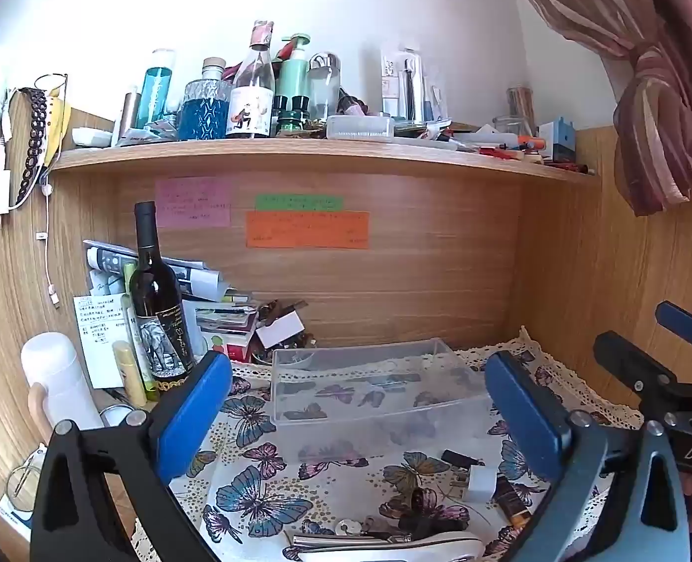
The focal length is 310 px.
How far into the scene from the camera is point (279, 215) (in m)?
0.496

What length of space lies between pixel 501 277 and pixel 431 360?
25.1 cm

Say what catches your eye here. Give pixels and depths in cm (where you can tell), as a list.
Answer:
- clear plastic box (374,393)
- brown lighter (513,502): 22.3 cm
- white plug adapter (480,484): 22.7 cm
- dark wine bottle (158,313): 31.6 cm
- crowded shelf (309,152): 27.2 cm
- white bottle (59,378)

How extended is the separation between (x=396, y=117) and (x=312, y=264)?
28.9 centimetres

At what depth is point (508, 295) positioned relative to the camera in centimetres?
59.5

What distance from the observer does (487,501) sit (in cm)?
23.3

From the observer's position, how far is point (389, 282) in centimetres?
55.5

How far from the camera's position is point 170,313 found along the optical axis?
0.328 meters

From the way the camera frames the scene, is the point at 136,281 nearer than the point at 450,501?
No

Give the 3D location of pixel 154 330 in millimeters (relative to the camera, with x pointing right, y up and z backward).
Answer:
(-234, -63, -316)

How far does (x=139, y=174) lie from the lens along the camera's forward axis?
1.402ft

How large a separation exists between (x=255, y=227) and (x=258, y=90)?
0.842 feet

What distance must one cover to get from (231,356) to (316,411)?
0.151 metres

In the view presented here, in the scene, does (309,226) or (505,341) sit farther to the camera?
(505,341)

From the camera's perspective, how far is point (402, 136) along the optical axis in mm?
307

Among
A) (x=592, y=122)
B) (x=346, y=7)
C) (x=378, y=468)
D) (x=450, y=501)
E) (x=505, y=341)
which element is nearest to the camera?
(x=450, y=501)

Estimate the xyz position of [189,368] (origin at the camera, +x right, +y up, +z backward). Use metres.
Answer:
(-0.210, -0.120, -0.359)

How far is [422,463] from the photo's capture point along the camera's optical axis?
0.301 metres
